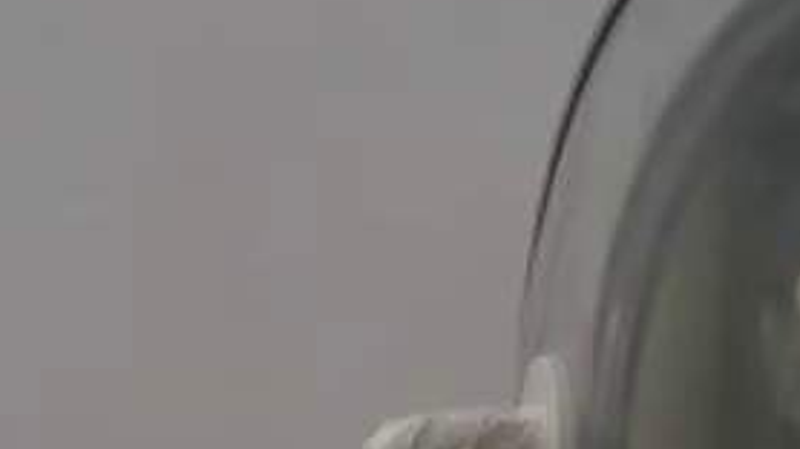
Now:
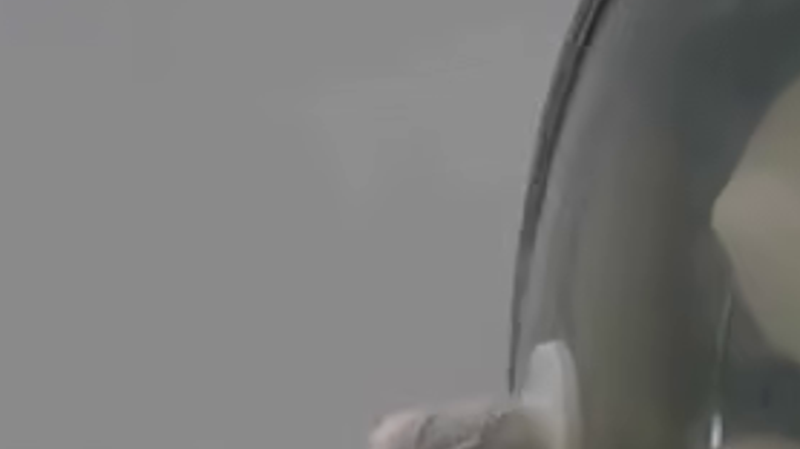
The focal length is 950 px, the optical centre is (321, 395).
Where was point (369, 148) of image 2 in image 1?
[430, 206]
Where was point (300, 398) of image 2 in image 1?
[355, 445]
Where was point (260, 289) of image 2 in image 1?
[320, 338]
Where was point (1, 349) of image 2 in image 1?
[70, 388]
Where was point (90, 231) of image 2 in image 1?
[160, 278]
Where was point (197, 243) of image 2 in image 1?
[261, 292]
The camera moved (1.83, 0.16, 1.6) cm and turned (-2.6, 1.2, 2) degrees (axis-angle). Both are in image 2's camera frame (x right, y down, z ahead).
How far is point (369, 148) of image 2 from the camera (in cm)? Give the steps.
Match in image 1: (430, 206)
Lens distortion: small
With the camera's turn undone = (430, 206) rotated by (2.6, -1.2, -2) degrees = (403, 158)
Disparity in x = 403 - 369 = 34 px
Pixels from centre = 403 - 321 = 82 px
Depth = (focal length * move right - pixels from centre * move ahead) / disparity = (950 * 1.83 - 82 * 1.6) / 34 = (1738.5 - 131.2) / 34 = 1607.3 / 34 = 47.3 cm
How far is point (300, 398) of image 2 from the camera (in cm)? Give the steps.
Match in image 1: (355, 445)
Lens distortion: small
With the camera's turn undone = (355, 445) rotated by (2.6, -1.2, -2) degrees = (336, 401)
Disparity in x = 336 - 300 = 36 px
Pixels from centre = 336 - 321 = 15 px
Depth = (focal length * move right - pixels from centre * move ahead) / disparity = (950 * 1.83 - 15 * 1.6) / 36 = (1738.5 - 24) / 36 = 1714.5 / 36 = 47.6 cm
